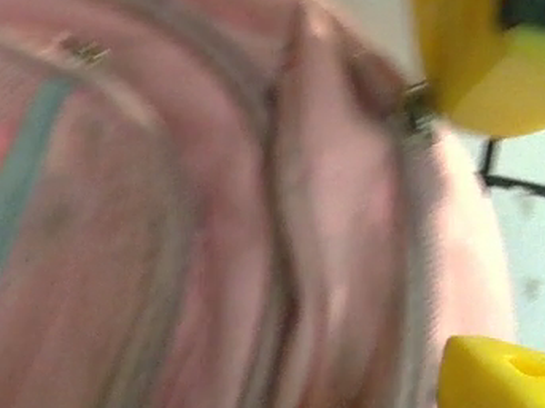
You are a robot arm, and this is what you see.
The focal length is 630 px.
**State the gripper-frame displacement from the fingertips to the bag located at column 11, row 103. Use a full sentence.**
For the jaws to reach the bag located at column 11, row 103, they need to travel 5.2 centimeters left, 0.4 centimeters up and 9.1 centimeters forward.

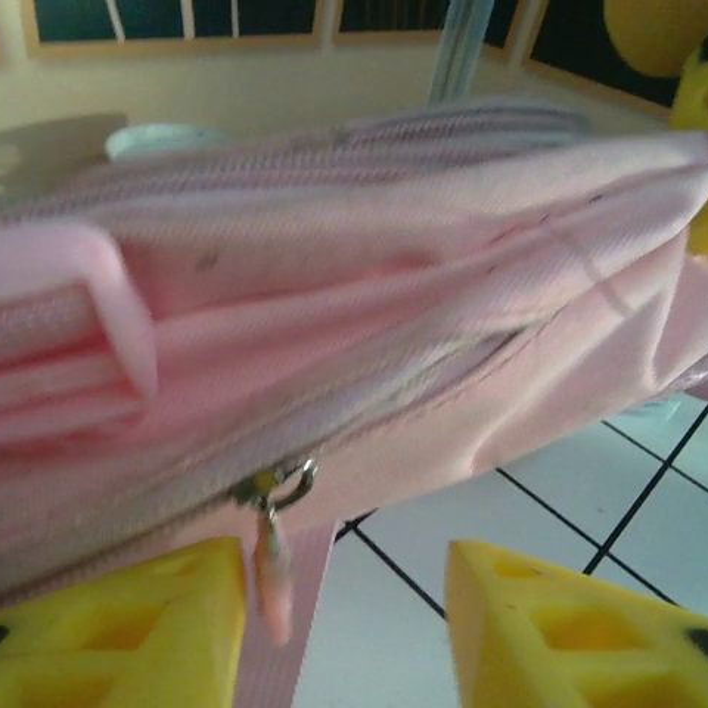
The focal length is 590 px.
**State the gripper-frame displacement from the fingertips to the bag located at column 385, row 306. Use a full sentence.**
For the jaws to reach the bag located at column 385, row 306, they need to travel 0.7 centimeters right, 3.7 centimeters up and 2.2 centimeters forward.

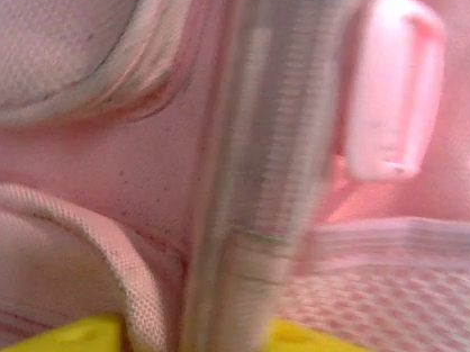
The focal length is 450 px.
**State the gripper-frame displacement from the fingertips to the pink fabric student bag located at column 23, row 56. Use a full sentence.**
For the jaws to reach the pink fabric student bag located at column 23, row 56, they need to travel 3.2 centimeters left, 5.4 centimeters up and 2.1 centimeters forward.

